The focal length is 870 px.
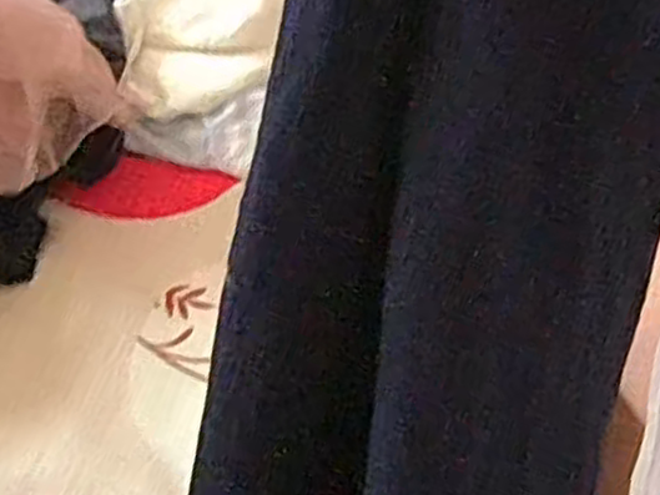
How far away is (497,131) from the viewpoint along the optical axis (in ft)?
1.71

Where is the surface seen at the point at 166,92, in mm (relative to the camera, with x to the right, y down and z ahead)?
(-148, -140, 796)

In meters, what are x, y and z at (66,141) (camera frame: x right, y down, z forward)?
(-0.206, -0.083, 0.689)

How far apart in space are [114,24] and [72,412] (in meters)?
0.37

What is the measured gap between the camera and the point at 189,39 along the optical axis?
83.5 cm

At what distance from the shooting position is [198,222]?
0.72 m

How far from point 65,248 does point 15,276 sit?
4.5 cm

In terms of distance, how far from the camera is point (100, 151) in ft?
2.56

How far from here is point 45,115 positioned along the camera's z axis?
2.233ft

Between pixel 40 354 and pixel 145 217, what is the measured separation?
5.67 inches

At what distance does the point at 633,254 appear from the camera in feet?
1.78

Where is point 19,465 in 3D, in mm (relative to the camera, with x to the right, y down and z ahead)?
(-216, 152, 610)

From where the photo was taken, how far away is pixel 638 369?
2.034ft

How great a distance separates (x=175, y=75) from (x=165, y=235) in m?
0.17

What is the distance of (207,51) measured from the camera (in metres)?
0.83

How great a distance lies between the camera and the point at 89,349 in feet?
2.20

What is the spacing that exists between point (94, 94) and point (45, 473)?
0.29 meters
